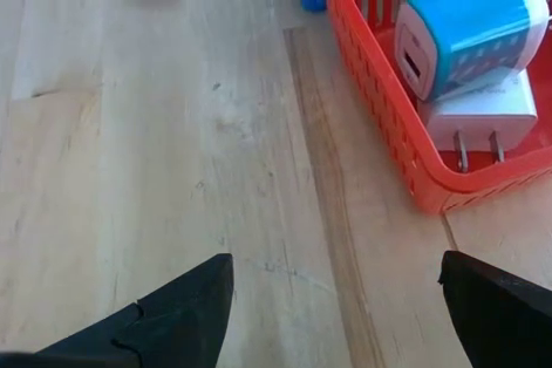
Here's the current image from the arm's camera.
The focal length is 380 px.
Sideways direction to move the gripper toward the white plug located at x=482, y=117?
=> right
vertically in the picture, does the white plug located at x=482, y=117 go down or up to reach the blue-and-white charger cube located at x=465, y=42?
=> up
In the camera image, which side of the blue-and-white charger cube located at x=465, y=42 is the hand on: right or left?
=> left
